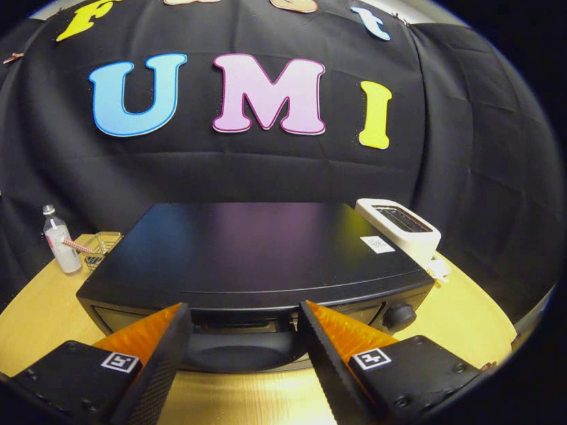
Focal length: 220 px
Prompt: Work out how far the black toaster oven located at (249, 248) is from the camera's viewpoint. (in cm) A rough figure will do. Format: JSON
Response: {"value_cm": 21}

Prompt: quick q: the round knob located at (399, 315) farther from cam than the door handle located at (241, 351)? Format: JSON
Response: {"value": true}

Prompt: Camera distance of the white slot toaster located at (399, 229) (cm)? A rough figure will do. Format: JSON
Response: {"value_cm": 36}

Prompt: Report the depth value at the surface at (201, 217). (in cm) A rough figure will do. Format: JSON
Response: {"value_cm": 27}

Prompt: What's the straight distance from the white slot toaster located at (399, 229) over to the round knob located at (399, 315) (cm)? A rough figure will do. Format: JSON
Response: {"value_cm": 22}

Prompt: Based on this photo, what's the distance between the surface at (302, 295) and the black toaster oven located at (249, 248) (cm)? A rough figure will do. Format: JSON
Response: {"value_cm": 8}

